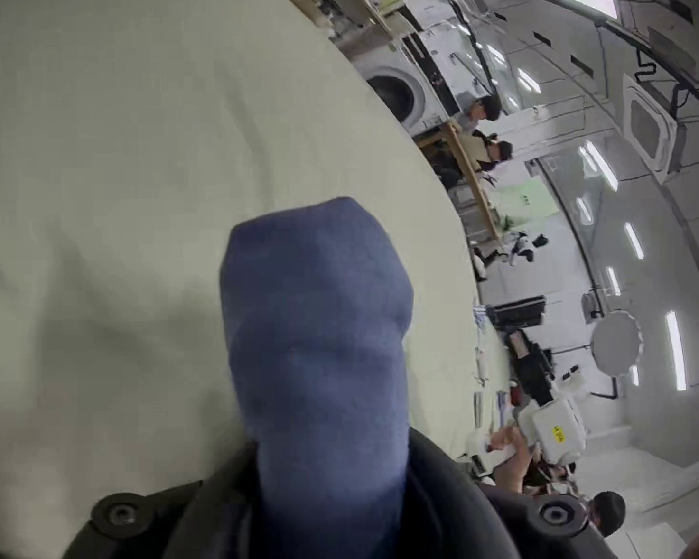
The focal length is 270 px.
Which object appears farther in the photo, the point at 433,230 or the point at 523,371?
the point at 433,230

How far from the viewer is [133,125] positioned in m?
0.132

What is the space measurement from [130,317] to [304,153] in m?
0.267

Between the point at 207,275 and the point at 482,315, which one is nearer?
the point at 207,275

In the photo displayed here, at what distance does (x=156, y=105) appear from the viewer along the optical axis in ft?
0.488

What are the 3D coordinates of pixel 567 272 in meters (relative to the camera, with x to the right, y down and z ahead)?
(4.338, -0.184, 4.270)

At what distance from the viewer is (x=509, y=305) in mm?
4844

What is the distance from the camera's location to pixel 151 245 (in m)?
0.138

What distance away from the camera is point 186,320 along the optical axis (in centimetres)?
14.8

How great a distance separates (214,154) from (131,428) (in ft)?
0.687

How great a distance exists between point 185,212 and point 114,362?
0.110 meters

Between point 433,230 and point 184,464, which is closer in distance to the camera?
point 184,464

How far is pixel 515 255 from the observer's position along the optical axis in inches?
149.13

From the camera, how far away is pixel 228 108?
216mm

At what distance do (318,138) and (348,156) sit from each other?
0.254 feet

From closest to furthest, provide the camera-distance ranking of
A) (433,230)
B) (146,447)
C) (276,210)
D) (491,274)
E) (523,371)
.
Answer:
(146,447)
(276,210)
(523,371)
(433,230)
(491,274)

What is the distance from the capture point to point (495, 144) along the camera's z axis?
216.4cm

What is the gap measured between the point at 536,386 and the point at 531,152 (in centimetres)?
754.7

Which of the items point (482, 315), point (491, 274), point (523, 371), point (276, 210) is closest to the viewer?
point (276, 210)

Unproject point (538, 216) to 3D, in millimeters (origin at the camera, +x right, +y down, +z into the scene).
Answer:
(3580, -1214, 4244)

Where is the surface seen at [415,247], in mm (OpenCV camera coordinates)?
(143, -68, 571)

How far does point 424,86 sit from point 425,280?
3.946ft

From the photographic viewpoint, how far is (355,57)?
41.81 inches
